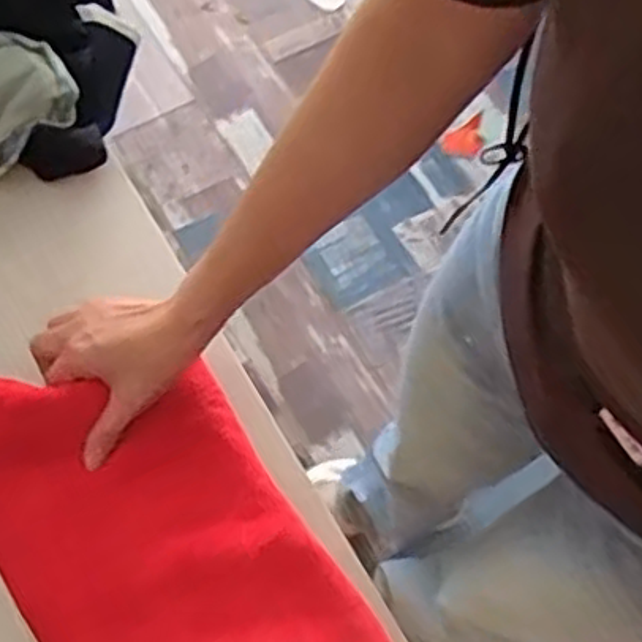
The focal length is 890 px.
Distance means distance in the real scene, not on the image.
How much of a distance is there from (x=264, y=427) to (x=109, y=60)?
734 millimetres

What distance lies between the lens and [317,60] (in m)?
1.59

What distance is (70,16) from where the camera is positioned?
0.69 meters

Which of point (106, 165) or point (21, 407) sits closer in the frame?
point (21, 407)

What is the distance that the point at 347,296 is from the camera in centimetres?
143.4

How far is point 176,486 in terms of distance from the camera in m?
0.58

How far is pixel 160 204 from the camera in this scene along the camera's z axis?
57.56 inches

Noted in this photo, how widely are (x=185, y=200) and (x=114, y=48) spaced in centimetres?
74.1

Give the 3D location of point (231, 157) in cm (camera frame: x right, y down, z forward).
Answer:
(-15.4, -27.4, 151.0)

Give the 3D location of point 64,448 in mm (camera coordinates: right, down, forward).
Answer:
(-172, 85, 573)

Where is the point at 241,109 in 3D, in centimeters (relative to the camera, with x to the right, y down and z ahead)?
(-14.3, -36.7, 157.4)

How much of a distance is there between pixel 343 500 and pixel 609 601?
2.199 ft

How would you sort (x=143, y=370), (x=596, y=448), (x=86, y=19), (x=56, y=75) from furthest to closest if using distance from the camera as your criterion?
(x=86, y=19), (x=56, y=75), (x=143, y=370), (x=596, y=448)

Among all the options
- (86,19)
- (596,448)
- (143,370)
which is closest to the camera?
(596,448)

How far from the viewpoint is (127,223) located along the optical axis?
690 millimetres

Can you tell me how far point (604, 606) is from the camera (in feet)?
2.02

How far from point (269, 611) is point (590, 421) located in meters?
0.23

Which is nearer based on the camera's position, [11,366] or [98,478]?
[98,478]

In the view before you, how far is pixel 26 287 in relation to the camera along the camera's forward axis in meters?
0.69

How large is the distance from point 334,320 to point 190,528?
0.87 meters

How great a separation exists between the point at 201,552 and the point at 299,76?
1183mm

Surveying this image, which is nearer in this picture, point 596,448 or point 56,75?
point 596,448

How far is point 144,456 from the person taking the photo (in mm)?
585
